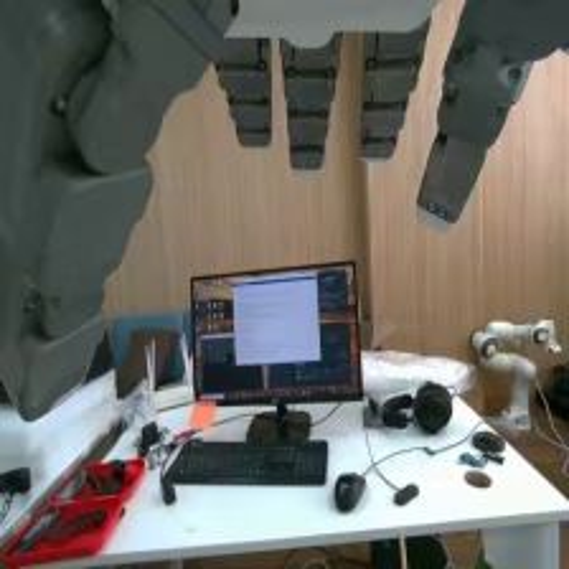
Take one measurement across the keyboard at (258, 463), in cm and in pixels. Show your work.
Real span: about 43.3 cm
Endpoints: (174, 463), (326, 463)
Apparent span = 326 - 174 = 152 px
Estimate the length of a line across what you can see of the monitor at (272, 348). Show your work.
Real span: about 53.4 cm
Endpoints: (195, 353), (359, 344)
Apparent span = sqrt((359 - 195)^2 + (353 - 344)^2) = 164 px
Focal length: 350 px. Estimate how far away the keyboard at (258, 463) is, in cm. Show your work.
Depth = focal length * real span / apparent span = 350 * 43.3 / 152 = 99.7 cm
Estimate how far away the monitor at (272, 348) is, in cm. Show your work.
Depth = focal length * real span / apparent span = 350 * 53.4 / 164 = 114.0 cm
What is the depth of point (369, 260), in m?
2.626
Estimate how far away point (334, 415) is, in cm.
118.2
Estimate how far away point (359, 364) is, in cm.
106.4
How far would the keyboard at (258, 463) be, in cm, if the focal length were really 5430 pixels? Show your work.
Depth = focal length * real span / apparent span = 5430 * 43.3 / 152 = 1546.8 cm
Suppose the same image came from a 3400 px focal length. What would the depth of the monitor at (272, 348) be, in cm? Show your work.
Depth = focal length * real span / apparent span = 3400 * 53.4 / 164 = 1107.1 cm
